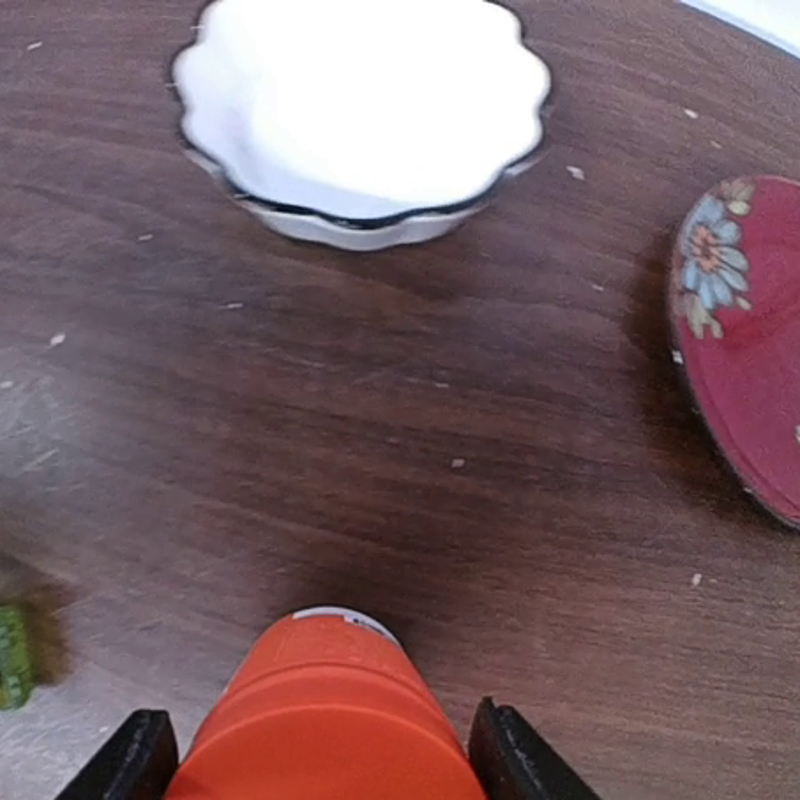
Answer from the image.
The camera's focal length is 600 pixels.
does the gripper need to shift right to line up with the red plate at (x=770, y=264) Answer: Yes.
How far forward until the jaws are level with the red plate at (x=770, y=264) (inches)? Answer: 6.0 in.
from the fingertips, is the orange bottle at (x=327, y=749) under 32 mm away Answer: Yes.
